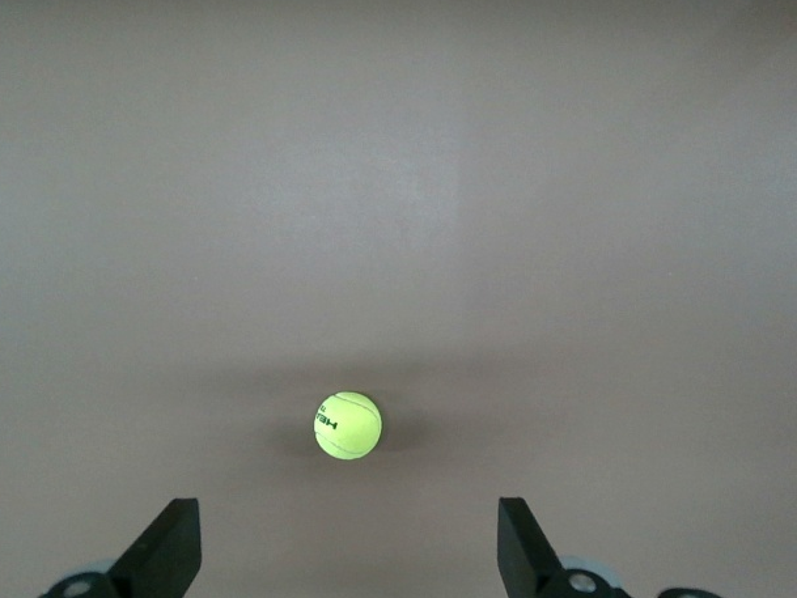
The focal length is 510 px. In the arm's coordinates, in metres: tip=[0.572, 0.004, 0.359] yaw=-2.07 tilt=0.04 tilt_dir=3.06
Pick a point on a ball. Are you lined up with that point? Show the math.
Ball: pixel (350, 425)
Spot straight below the gripper: (366, 330)
Error right in the picture ≈ -0.016 m
Error up in the picture ≈ -0.078 m
Picture right, in the arm's axes = (cos(yaw), sin(yaw)) = (cos(-2.07), sin(-2.07)) = (-0.479, -0.878)
Picture up, in the arm's axes = (-sin(yaw), cos(yaw)) = (0.878, -0.479)
Move = error right × picture right + error up × picture up = -0.016 × (-0.479, -0.878) + (-0.078) × (0.878, -0.479) = (-0.061, 0.051) m
Goal = tip + move = (0.572, 0.004) + (-0.061, 0.051) = (0.511, 0.055) m
Distance to move = √((-0.061)² + 0.051²) = 0.080 m
Lined up (within 0.02 m)? 0.080 ≥ 0.02, so no
